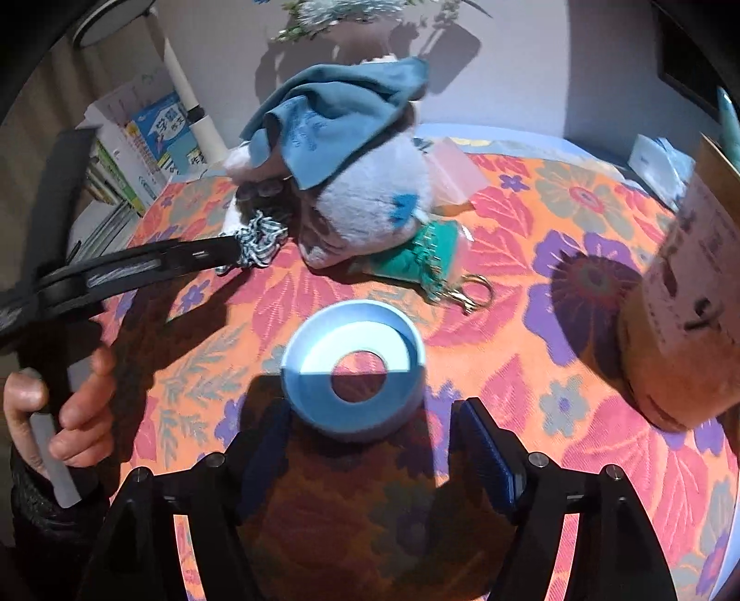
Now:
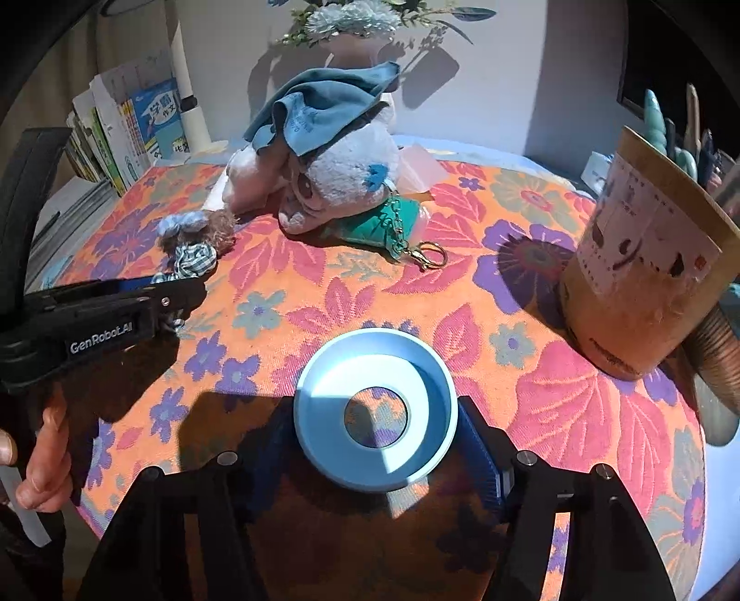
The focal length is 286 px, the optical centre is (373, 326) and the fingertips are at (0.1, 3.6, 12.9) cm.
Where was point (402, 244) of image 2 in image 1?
[441, 284]
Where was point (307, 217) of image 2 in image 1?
[328, 254]
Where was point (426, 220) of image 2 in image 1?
[467, 243]
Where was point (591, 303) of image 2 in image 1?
[653, 359]
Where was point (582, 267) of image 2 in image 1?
[648, 313]
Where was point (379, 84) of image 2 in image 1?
[403, 91]
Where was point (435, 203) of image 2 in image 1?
[476, 213]
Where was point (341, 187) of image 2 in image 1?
[361, 226]
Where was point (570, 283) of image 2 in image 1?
[633, 326]
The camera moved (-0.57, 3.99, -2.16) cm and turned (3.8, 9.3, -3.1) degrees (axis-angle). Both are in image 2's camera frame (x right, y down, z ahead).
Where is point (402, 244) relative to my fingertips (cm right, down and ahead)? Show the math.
In image 1: (441, 284)
Lens distortion: small
Without the rotation = (441, 284) rotated by (-3.8, -9.3, 3.1) degrees = (395, 306)
Parallax in y = 306 - 244 = 62 px
Pixels from centre = 306 - 326 = -20 px
Depth = (focal length * move down - pixels from centre * move ahead) / parallax = (286 * 3.99 - (-20) * (-2.16)) / 62 = (1141.14 - 43.2) / 62 = 1097.94 / 62 = 17.7 cm
Right of the camera = (x - centre x) * depth / focal length = (402 - 373) * 17.7 / 286 = 1.8 cm
Down from the camera = (y - centre y) * depth / focal length = (244 - 326) * 17.7 / 286 = -5.1 cm
From the fingertips = (right, down, depth) - fingertips = (1.8, -5.1, 17.7) - (0.1, 3.6, 12.9) = (1.7, -8.7, 4.8) cm
Between the fingers? no
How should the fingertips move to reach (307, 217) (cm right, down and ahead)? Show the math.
In image 1: (328, 254)
Lens distortion: too large to triangulate
Depth by eye ~ 17.9 cm
Right of the camera ~ -4.4 cm
Down from the camera ~ -7.3 cm
From the fingertips = (right, down, depth) - fingertips = (-4.4, -7.3, 17.9) - (0.1, 3.6, 12.9) = (-4.5, -10.9, 5.0) cm
Between the fingers? no
